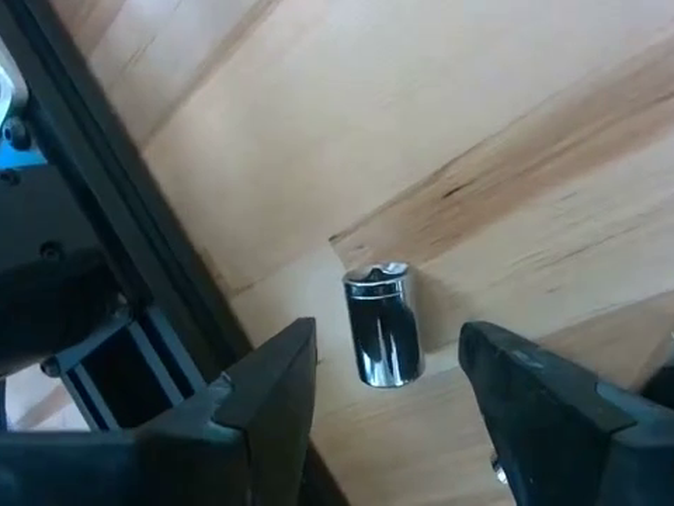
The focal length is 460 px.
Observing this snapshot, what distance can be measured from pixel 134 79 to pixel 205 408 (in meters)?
0.107

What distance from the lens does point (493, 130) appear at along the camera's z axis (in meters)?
0.088

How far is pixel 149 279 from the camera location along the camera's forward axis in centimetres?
12.9

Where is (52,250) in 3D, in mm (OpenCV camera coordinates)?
(-70, -1, 114)

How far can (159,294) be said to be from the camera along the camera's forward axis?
129 millimetres

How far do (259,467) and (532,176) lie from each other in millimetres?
70

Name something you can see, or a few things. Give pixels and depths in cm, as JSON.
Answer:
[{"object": "small shiny metal socket", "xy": [384, 326], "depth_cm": 10.0}]

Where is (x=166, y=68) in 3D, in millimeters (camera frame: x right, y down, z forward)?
(-46, -50, 125)

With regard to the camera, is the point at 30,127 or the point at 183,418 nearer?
the point at 183,418

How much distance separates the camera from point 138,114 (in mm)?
135

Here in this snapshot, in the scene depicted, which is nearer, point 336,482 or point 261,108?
point 261,108

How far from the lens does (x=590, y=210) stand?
0.083 metres

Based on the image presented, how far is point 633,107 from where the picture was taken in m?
0.076

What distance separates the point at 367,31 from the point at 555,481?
9.1 cm

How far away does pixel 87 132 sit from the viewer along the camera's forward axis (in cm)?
13.4

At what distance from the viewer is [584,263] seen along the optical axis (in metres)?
0.086

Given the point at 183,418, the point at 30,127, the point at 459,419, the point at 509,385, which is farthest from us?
the point at 30,127

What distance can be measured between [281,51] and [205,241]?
0.191 feet
